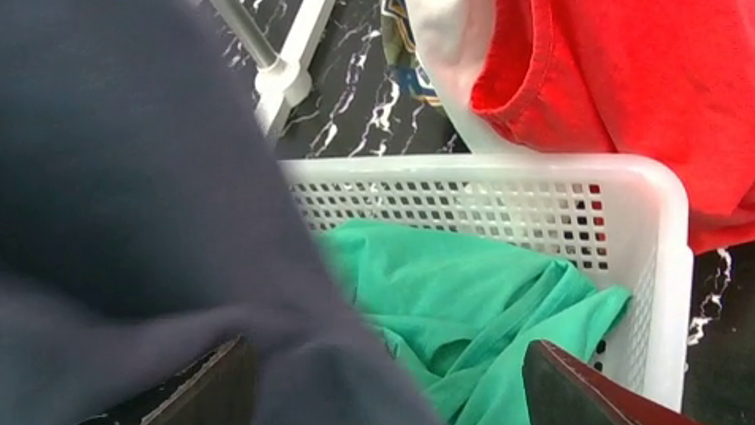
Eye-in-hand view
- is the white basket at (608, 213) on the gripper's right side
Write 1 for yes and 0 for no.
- 1
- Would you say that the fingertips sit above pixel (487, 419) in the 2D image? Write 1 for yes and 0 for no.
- 1
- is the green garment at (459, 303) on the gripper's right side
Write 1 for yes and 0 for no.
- 1
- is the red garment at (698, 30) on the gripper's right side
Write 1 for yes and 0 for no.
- 1
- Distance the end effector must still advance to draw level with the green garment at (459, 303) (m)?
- approx. 0.161 meters
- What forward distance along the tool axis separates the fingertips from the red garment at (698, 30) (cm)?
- approx. 19.7 centimeters
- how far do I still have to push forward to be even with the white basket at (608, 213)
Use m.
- approx. 0.198 meters
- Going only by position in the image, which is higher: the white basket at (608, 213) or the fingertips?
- the white basket at (608, 213)
